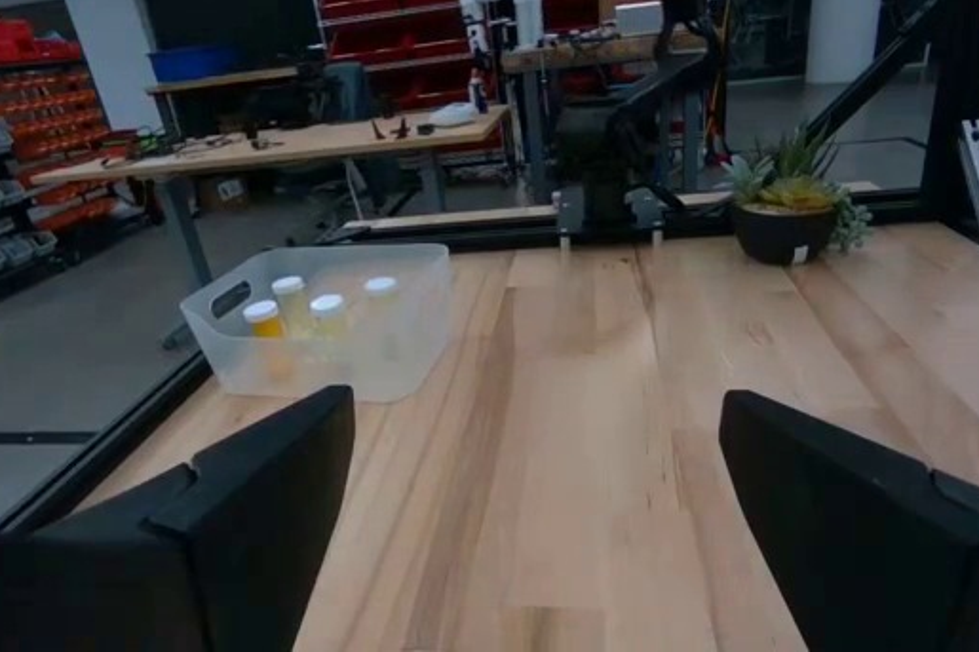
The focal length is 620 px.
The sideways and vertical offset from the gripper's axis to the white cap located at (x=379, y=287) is 10.7 cm left and 9.6 cm down.
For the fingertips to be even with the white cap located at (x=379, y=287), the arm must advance 38.8 cm.
